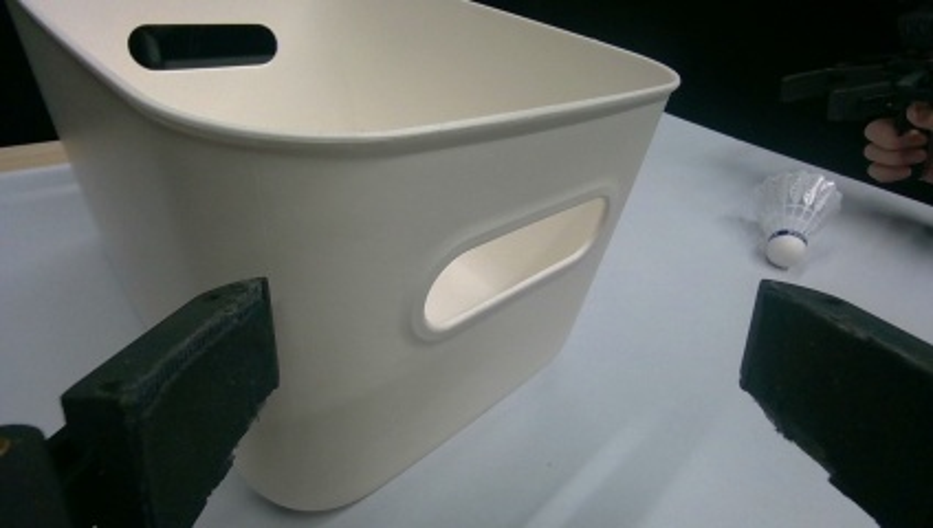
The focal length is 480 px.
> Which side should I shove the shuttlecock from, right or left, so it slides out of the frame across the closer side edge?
left
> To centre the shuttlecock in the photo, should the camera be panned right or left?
right
